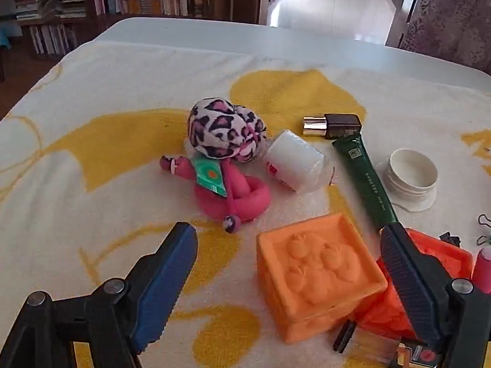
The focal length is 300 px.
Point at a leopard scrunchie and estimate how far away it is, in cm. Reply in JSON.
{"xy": [223, 128], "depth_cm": 19.1}
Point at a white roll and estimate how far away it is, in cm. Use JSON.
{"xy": [296, 167], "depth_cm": 21.7}
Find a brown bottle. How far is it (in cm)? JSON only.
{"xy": [331, 126], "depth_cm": 28.4}
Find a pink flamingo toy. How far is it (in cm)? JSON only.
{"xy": [232, 189], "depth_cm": 20.7}
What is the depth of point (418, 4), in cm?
58.5
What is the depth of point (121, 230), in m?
0.19
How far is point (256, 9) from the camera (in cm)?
142.6
